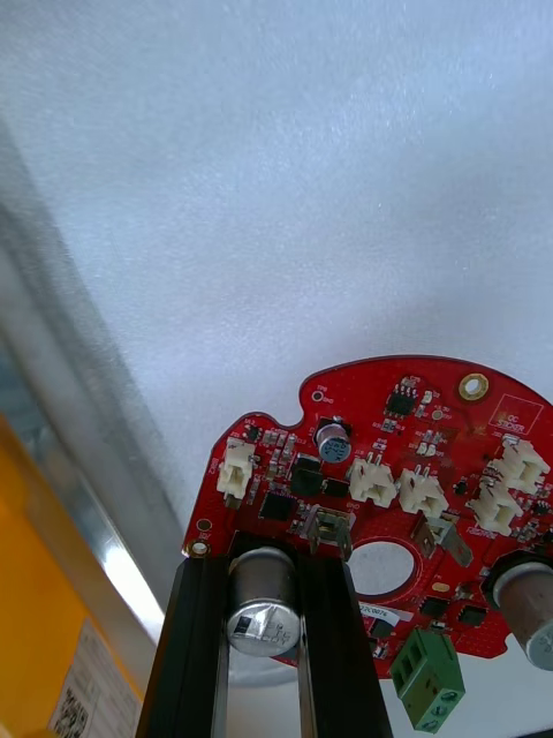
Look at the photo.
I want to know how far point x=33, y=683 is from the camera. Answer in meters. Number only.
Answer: 0.151
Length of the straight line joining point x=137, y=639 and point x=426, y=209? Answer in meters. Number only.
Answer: 0.211
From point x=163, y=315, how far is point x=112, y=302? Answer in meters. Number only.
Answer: 0.017
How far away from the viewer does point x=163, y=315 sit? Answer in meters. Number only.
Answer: 0.149
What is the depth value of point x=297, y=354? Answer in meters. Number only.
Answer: 0.155
